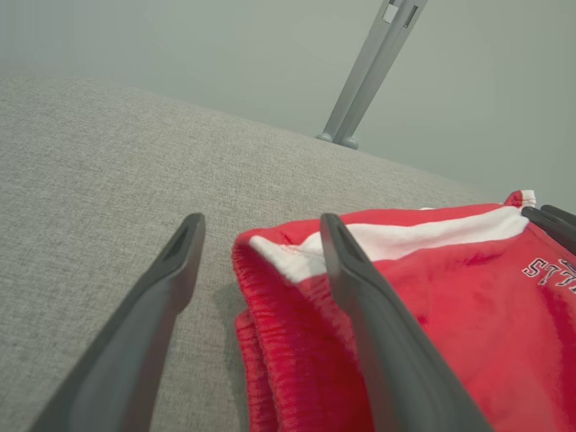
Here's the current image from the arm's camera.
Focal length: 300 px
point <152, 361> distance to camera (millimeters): 63
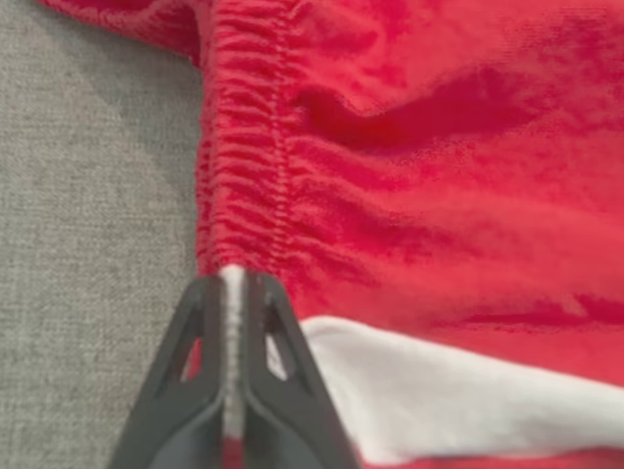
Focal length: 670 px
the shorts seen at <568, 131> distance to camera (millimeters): 140
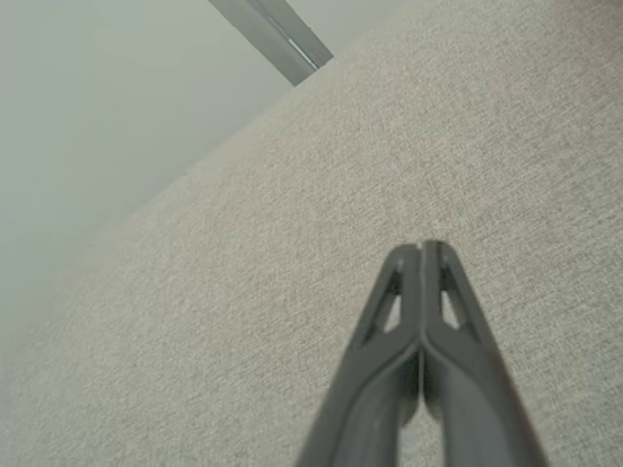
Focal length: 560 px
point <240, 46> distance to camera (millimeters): 776
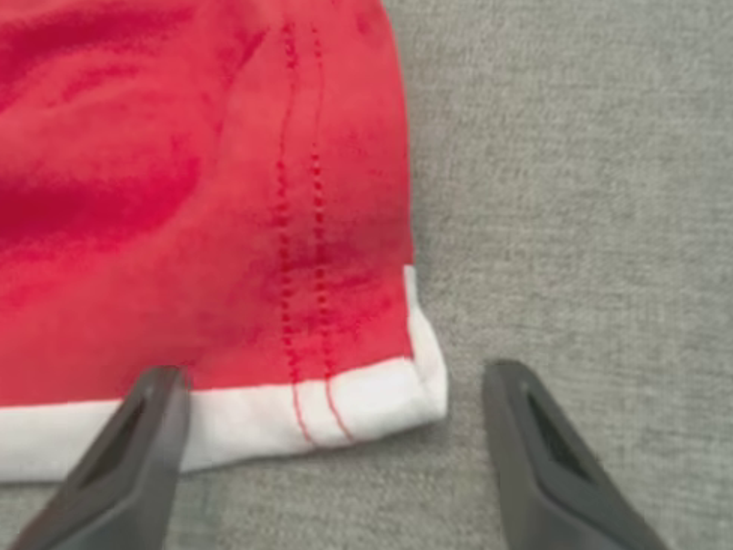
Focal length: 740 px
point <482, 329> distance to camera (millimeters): 114
